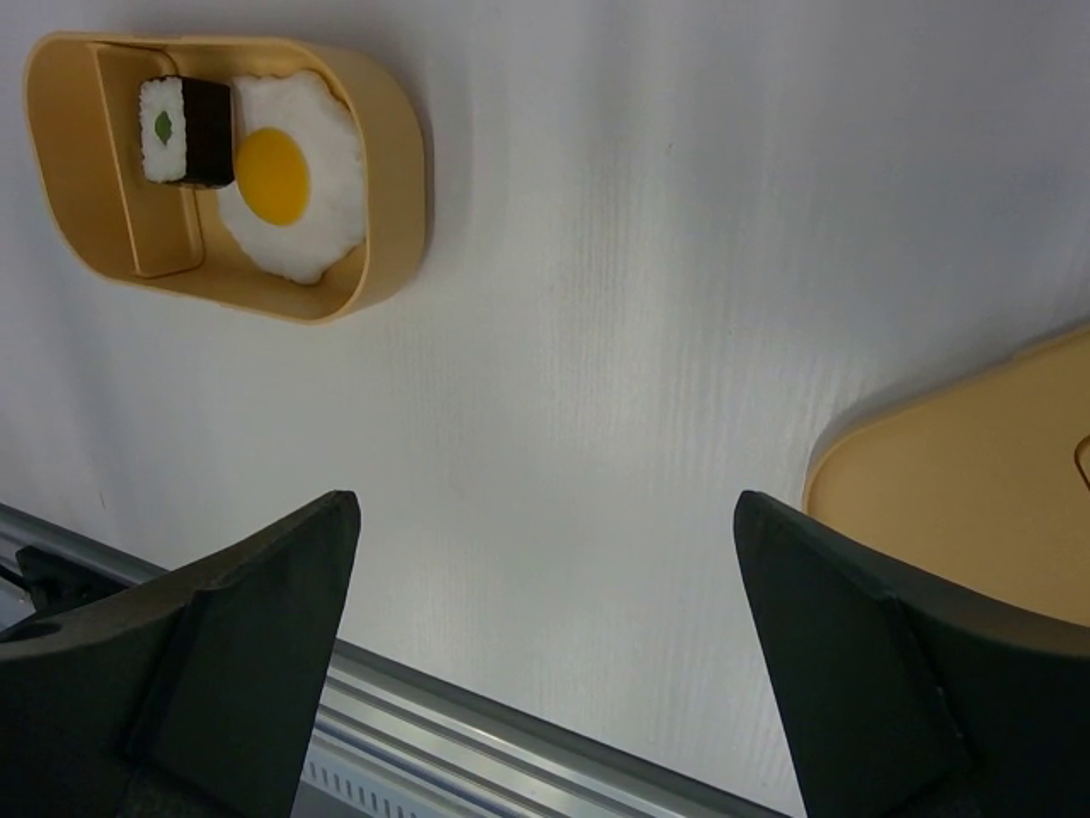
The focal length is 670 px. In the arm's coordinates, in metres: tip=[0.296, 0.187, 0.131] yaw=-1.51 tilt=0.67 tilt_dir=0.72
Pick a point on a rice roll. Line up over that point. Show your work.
Rice roll: pixel (183, 109)
Spot straight below the gripper: (685, 365)
Offset right in the picture ≈ -0.199 m
Offset up in the picture ≈ 0.094 m
Picture right, in the arm's axes = (cos(yaw), sin(yaw)) = (cos(-1.51), sin(-1.51)) = (0.061, -0.998)
Picture up, in the arm's axes = (-sin(yaw), cos(yaw)) = (0.998, 0.061)
Move = offset right * picture right + offset up * picture up = -0.199 * (0.061, -0.998) + 0.094 * (0.998, 0.061) = (0.082, 0.204) m
Goal = tip + move = (0.296, 0.187) + (0.082, 0.204) = (0.378, 0.391) m
Length of the move = sqrt(0.082^2 + 0.204^2) = 0.220 m
Lined up before the move (within 0.02 m)? 0.220 >= 0.02, so no
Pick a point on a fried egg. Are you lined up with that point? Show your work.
Fried egg: pixel (293, 208)
Spot straight below the gripper: (685, 365)
Offset right in the picture ≈ -0.170 m
Offset up in the picture ≈ 0.054 m
Picture right, in the arm's axes = (cos(yaw), sin(yaw)) = (cos(-1.51), sin(-1.51)) = (0.061, -0.998)
Picture up, in the arm's axes = (-sin(yaw), cos(yaw)) = (0.998, 0.061)
Move = offset right * picture right + offset up * picture up = -0.170 * (0.061, -0.998) + 0.054 * (0.998, 0.061) = (0.044, 0.173) m
Goal = tip + move = (0.296, 0.187) + (0.044, 0.173) = (0.340, 0.360) m
Length of the move = sqrt(0.044^2 + 0.173^2) = 0.179 m
Lined up (within 0.02 m)? 0.179 >= 0.02, so no
